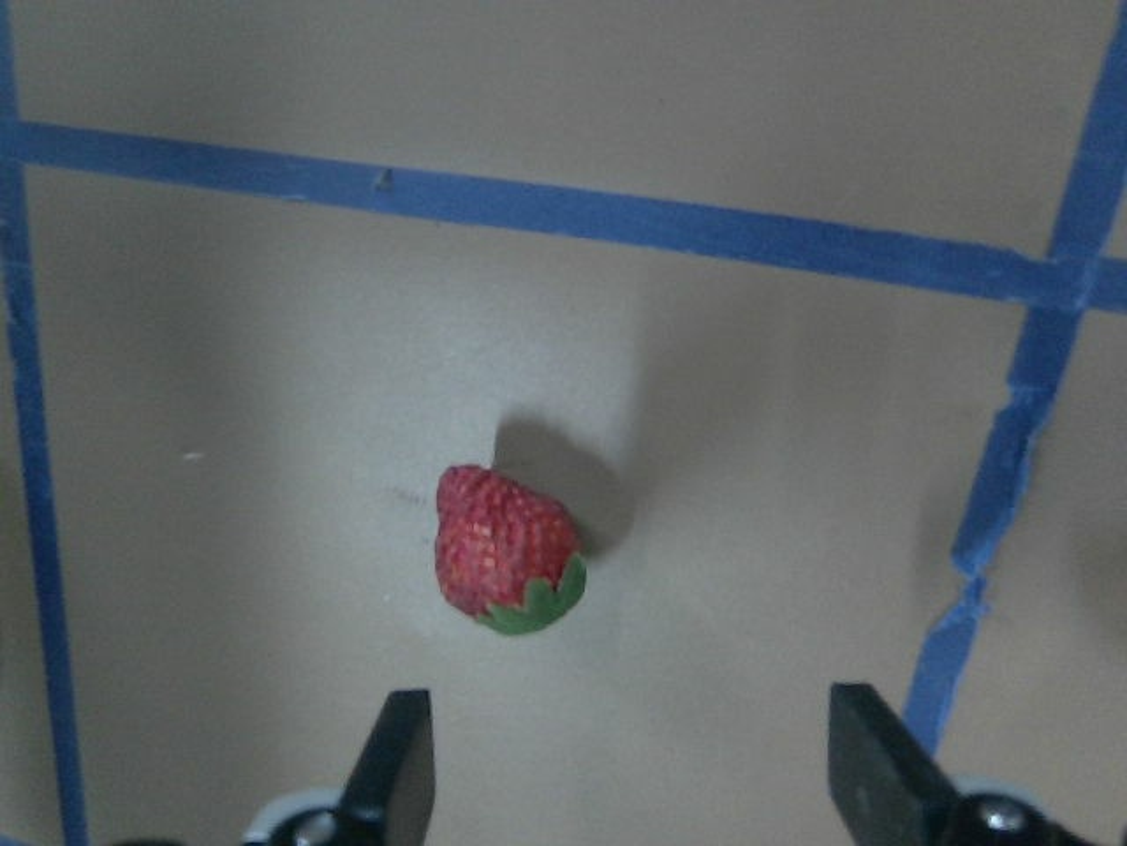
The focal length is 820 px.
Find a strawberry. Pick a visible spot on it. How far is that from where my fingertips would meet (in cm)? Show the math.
Where the fingertips would meet: pixel (628, 720), depth: about 16.0 cm
Strawberry: pixel (511, 571), depth: about 17.5 cm
Forward = object depth - fingertip depth = 17.5 - 16.0 = 1.5 cm
Right of the fingertips: about -2.4 cm
Down from the fingertips: about -2.7 cm
Total distance = sqrt(forward^2 + right^2 + down^2) = sqrt(1.5^2 + (-2.4)^2 + (-2.7)^2) = 3.9 cm
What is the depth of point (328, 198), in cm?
18.1
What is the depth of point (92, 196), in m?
0.195
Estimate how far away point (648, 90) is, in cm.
16.0
